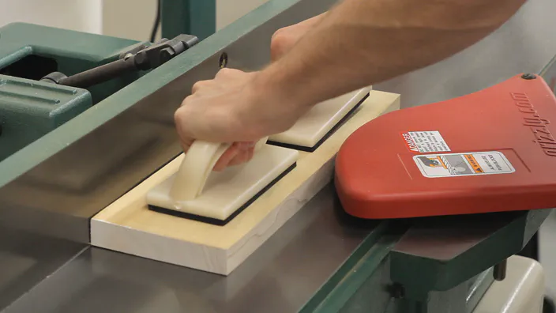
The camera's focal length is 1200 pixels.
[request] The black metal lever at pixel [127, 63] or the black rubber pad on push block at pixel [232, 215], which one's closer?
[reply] The black rubber pad on push block.
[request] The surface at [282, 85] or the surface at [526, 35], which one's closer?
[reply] The surface at [282, 85].
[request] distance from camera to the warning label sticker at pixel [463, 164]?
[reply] About 1.210 metres.
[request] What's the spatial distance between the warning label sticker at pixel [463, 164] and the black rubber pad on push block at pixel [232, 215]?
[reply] About 0.243 metres.
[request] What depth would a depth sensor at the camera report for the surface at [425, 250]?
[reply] About 1.131 metres.
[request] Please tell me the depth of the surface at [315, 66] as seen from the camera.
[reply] About 1.071 metres.
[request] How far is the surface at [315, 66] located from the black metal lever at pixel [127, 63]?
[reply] About 0.356 metres.
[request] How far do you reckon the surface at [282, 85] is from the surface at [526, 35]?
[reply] About 0.655 metres.
